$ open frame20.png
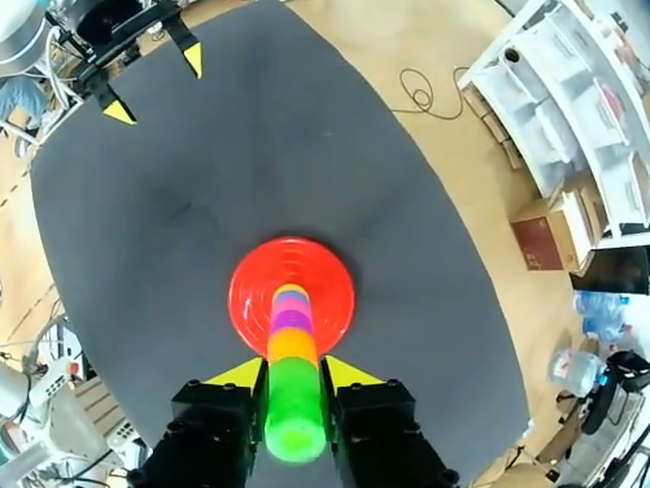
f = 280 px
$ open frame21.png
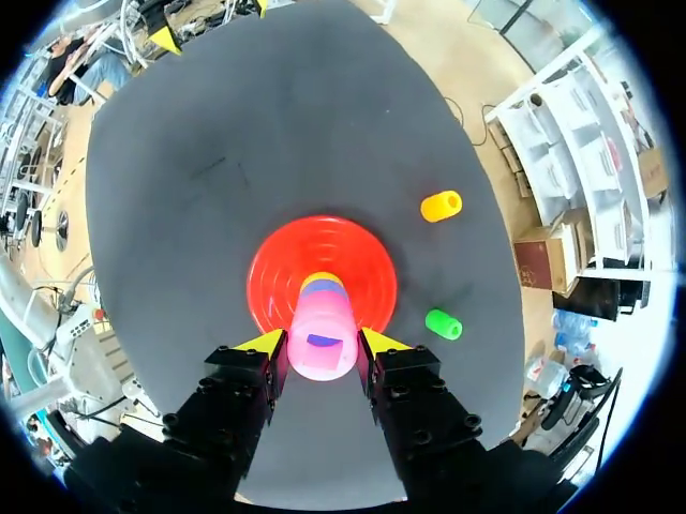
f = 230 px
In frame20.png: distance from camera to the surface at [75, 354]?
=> Around 607 millimetres.
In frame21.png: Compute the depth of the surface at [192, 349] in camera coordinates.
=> Around 254 millimetres.
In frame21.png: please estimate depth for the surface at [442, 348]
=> Around 267 millimetres.
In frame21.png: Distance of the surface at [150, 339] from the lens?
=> The surface at [150, 339] sits about 251 millimetres away.
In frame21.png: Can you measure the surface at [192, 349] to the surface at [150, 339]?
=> Close to 88 millimetres.
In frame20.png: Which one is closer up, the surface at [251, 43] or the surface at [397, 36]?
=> The surface at [251, 43].
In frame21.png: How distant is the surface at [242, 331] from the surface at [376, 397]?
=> Roughly 226 millimetres.
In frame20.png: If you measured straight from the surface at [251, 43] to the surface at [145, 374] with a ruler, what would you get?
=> ~606 millimetres
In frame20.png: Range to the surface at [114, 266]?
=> About 345 millimetres.
